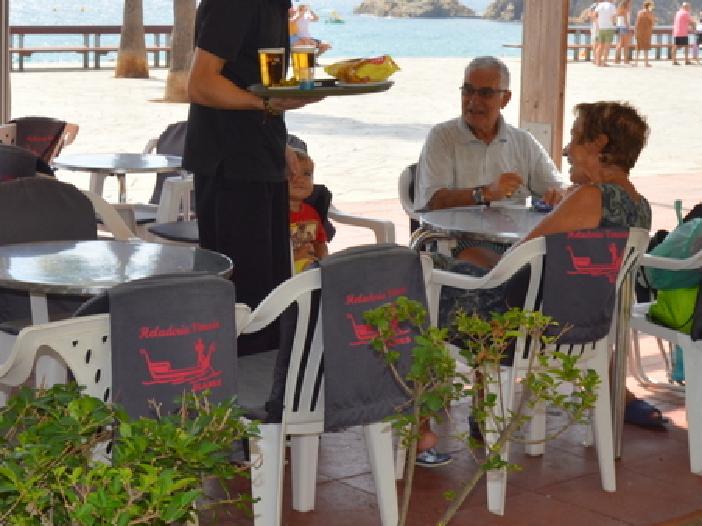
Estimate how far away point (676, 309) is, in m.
4.12
